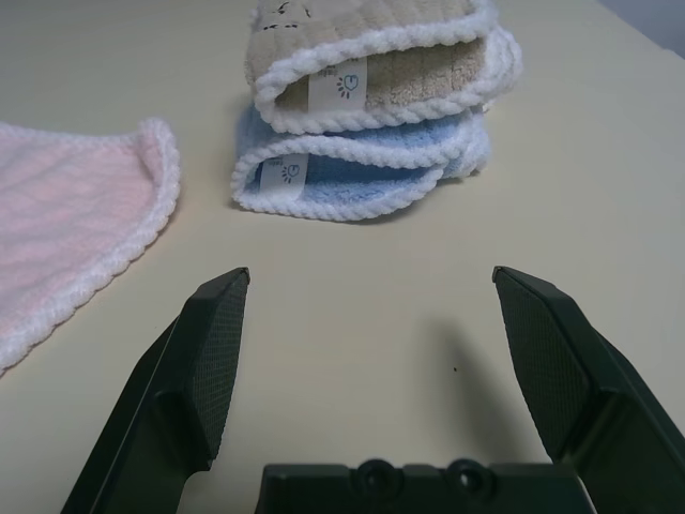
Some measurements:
depth from camera for pixel 569,383 Answer: About 3.3 inches
Give the depth of pixel 478,477 relative to the camera. Answer: About 2.5 inches
Pixel 630,160 is how far from the camera? Answer: About 9.9 inches
For this image, is pixel 447,118 less than 6 inches away from the camera? (Y/N) Answer: N
Estimate how far from the lens pixel 371,179 is. Answer: About 8.4 inches
In three-dimensional space, how far apart are pixel 569,383 and pixel 447,118? Answer: About 5.8 inches
